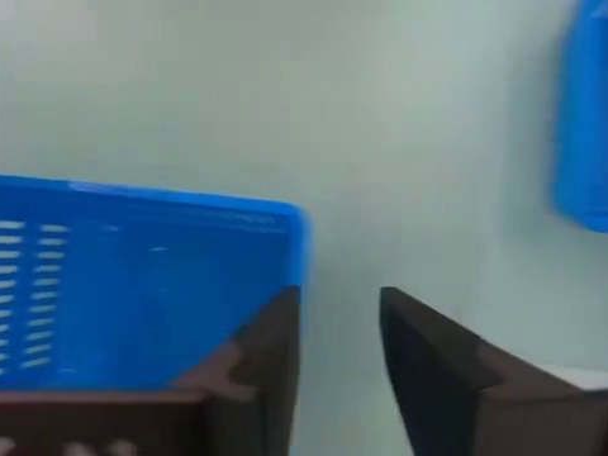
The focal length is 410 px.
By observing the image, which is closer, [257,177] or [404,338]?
[404,338]

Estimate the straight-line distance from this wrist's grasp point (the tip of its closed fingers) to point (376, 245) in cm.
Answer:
9.7

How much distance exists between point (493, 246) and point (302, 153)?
0.338ft

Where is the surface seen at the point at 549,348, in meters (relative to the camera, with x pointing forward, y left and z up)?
(0.187, -0.113, -0.056)

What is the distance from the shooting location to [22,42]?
24.2cm

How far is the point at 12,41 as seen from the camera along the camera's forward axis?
0.243 m

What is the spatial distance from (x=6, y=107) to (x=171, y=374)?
0.185 m

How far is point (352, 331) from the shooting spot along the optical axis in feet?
0.663

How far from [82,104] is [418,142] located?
0.187 metres

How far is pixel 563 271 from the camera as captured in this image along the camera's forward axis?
18.6 centimetres

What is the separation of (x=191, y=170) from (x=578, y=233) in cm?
19.2

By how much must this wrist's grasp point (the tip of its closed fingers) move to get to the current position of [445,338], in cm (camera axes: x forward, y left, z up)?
(-3.5, -1.6, 0.0)

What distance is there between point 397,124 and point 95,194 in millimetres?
140

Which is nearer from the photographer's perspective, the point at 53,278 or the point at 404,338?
the point at 404,338

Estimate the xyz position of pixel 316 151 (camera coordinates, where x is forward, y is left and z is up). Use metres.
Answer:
(0.209, -0.006, 0.039)

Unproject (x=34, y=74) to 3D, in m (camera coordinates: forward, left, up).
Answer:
(0.239, 0.158, 0.090)

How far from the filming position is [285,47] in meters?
0.214

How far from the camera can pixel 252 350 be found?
6.8 centimetres

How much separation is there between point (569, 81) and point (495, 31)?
0.042 metres

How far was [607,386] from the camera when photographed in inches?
7.11

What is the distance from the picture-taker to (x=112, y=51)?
9.11 inches

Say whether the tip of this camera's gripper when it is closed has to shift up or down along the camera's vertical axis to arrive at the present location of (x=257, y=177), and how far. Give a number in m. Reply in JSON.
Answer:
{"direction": "up", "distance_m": 0.046}

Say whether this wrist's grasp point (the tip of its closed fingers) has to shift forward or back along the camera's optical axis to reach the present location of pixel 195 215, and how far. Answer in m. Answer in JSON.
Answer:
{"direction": "forward", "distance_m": 0.073}

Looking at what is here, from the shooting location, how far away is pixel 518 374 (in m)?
0.061

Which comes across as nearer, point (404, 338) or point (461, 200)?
point (404, 338)
